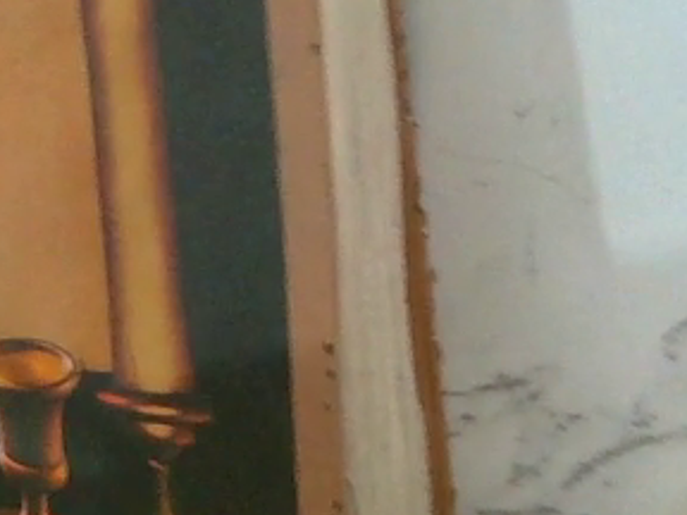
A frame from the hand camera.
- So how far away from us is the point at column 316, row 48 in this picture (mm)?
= 87
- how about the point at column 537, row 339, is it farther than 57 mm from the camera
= Yes.
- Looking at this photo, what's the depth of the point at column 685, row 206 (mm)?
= 97
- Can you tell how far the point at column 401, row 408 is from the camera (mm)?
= 98
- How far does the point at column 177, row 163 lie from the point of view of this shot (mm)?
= 96
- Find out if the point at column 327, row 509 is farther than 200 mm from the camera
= No.
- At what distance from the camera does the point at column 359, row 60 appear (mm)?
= 92
